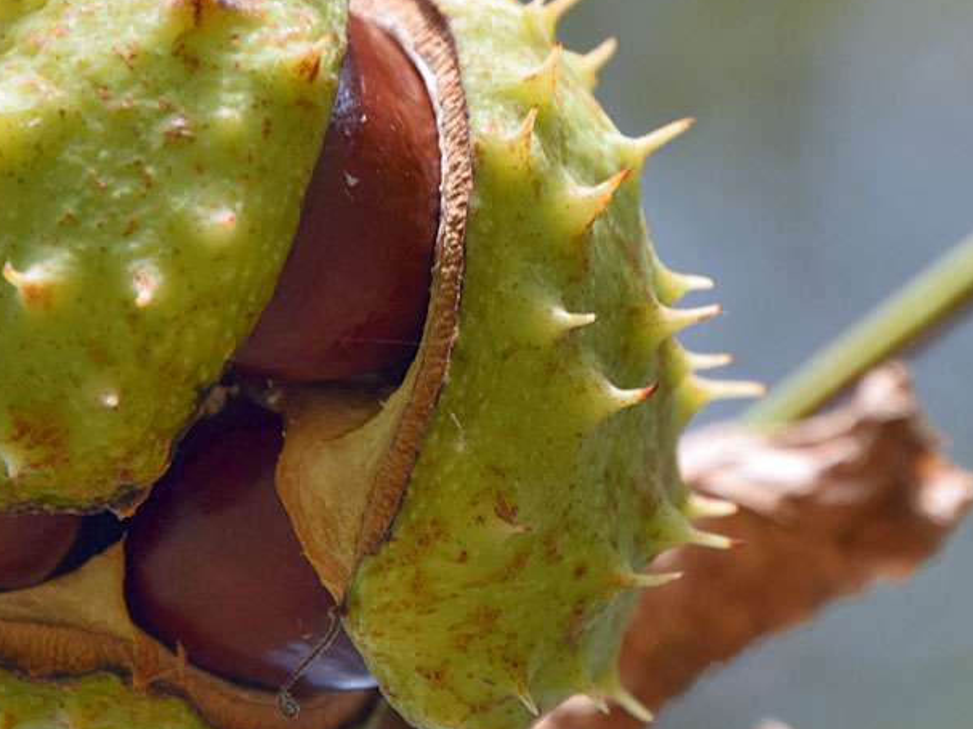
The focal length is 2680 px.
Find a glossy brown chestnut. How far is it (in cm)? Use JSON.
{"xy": [361, 228], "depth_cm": 14.0}
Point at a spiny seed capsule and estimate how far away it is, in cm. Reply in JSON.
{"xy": [124, 294], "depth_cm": 13.2}
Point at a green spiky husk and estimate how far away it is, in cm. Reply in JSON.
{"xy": [529, 399], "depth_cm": 13.8}
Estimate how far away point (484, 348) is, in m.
0.14
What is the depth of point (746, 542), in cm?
19.1
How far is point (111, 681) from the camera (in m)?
0.15
